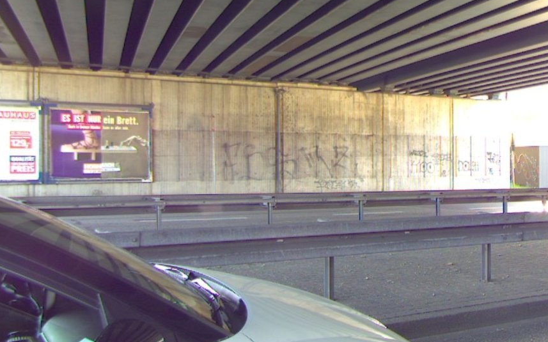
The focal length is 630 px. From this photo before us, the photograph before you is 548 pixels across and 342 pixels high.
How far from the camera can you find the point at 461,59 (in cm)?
2379

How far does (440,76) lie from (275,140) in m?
8.46

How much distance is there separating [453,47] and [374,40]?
5.44 metres

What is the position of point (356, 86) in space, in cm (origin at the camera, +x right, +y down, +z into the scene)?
(450, -439, 3364)

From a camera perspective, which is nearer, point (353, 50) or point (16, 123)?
point (353, 50)

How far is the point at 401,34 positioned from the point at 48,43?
1357 cm

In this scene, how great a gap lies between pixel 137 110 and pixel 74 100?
7.57 ft

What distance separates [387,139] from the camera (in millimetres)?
30016

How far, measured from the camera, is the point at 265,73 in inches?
1098

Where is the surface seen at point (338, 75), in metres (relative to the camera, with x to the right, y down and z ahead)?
(3.05, -4.31, 29.22)

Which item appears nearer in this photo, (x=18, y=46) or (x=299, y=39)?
(x=299, y=39)

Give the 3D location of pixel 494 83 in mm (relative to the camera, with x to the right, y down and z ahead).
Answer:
(11355, -4333, 31253)

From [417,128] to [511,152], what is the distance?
962 centimetres

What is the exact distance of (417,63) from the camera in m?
27.2

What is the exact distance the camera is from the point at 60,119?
24285 millimetres

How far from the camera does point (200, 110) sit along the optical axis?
2639cm

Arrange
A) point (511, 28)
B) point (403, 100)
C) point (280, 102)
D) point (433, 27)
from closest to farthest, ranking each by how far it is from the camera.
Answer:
point (433, 27) → point (511, 28) → point (280, 102) → point (403, 100)

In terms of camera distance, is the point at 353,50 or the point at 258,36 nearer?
the point at 258,36

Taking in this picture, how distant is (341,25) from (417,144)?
14268 millimetres

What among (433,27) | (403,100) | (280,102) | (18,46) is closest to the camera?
(433,27)

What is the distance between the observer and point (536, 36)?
19.6 m

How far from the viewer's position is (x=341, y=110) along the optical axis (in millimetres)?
29047

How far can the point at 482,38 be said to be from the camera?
73.6 feet
